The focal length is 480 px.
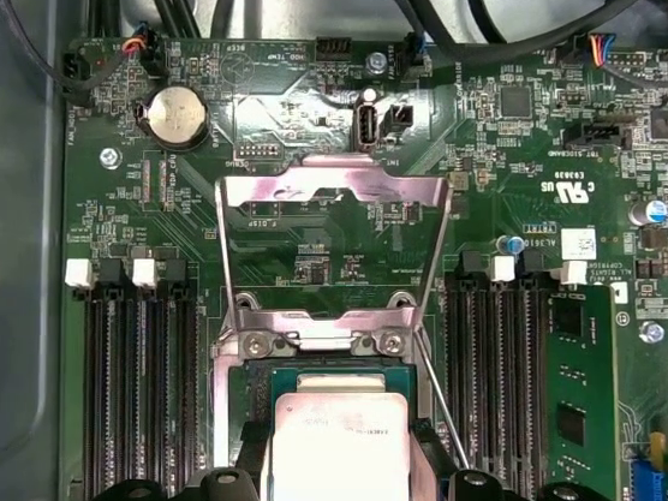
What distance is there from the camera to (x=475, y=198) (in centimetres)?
17.5

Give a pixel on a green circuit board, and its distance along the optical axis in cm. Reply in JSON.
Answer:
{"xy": [483, 144], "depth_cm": 17.7}

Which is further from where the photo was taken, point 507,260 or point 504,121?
point 504,121

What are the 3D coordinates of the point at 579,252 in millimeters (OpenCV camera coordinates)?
(90, 1, 178)

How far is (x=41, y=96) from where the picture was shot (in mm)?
151

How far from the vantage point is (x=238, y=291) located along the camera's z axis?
6.50 inches

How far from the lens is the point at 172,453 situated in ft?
0.524

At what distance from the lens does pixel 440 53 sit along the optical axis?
6.93 inches

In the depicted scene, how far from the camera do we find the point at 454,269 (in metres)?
0.166

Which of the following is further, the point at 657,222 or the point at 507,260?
the point at 657,222

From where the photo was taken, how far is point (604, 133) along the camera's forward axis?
0.172 m

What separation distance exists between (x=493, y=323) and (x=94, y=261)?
14.0cm

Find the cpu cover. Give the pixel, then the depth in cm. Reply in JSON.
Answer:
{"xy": [268, 189], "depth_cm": 11.8}

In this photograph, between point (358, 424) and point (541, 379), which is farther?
point (541, 379)

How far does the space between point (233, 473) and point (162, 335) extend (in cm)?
6.7

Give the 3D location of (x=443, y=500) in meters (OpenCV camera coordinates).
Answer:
(0.025, 0.057, 0.110)

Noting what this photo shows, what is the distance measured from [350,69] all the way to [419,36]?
0.102ft

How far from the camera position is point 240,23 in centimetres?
18.5

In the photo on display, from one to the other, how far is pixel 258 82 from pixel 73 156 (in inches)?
2.77
